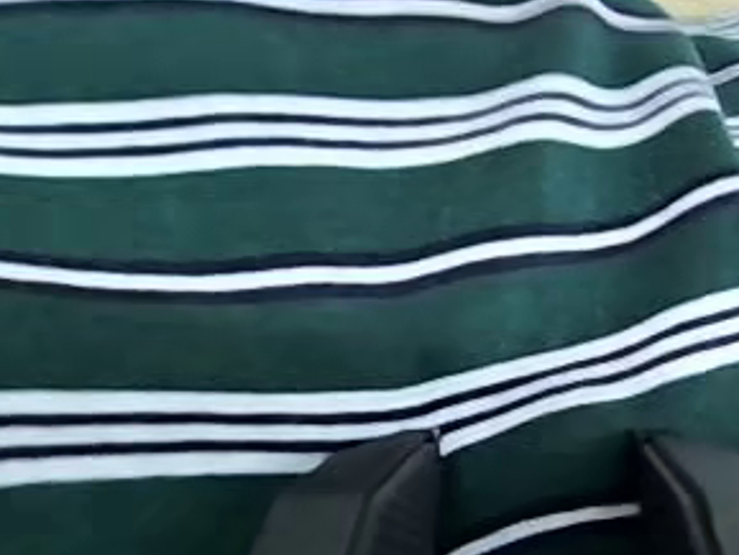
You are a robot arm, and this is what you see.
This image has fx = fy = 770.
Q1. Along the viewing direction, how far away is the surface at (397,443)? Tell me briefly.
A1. Somewhere near 8.5 cm.

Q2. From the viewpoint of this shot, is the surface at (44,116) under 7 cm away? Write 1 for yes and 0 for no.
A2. 0

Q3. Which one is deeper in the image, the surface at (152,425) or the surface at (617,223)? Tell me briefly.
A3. The surface at (617,223).

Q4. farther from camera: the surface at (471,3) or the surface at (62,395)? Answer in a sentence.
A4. The surface at (471,3) is the farther one.

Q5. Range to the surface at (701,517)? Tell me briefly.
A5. 6.4 cm or so.

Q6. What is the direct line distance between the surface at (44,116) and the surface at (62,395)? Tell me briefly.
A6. ~4.0 cm

